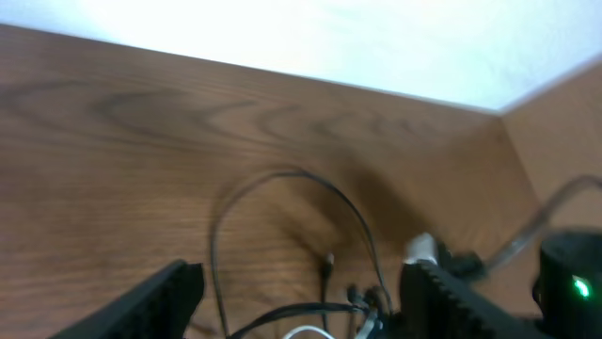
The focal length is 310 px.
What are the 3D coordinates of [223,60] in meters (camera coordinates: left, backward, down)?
(0.123, -0.470, -0.168)

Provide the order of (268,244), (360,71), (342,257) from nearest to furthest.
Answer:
1. (268,244)
2. (342,257)
3. (360,71)

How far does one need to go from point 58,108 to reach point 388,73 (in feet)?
1.732

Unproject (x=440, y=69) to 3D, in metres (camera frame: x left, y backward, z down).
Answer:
(-0.285, -0.630, -0.209)

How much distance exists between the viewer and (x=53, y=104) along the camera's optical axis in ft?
1.091

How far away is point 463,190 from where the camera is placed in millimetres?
674

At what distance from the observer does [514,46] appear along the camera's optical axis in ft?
1.992

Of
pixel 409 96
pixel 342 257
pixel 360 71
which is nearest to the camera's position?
pixel 342 257

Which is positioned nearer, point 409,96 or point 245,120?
point 245,120

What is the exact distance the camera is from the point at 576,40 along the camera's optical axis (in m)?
0.634

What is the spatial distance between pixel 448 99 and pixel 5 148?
2.716ft

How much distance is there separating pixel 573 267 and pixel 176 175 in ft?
1.243

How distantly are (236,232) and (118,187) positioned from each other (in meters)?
0.141

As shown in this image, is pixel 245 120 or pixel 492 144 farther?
pixel 492 144

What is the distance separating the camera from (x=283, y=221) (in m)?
0.420

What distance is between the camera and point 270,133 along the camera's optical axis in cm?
46.8

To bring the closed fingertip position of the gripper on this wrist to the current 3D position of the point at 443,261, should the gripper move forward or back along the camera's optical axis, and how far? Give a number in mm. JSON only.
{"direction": "forward", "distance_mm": 150}

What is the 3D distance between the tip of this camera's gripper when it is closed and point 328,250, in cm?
35.6

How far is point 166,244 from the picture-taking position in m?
0.336

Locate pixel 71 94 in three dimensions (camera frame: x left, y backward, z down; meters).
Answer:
(0.265, -0.346, -0.086)

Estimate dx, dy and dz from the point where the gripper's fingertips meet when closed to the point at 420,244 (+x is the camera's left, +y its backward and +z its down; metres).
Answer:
(-0.104, -0.173, 0.032)

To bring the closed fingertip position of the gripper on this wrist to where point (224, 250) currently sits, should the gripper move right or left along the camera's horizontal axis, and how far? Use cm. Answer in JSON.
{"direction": "left", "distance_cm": 9.4}

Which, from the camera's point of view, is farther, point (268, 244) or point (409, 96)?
point (409, 96)

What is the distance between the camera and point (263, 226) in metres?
0.403

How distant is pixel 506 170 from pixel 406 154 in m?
0.394

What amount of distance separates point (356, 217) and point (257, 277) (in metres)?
0.191

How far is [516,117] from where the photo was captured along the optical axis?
88.1 centimetres
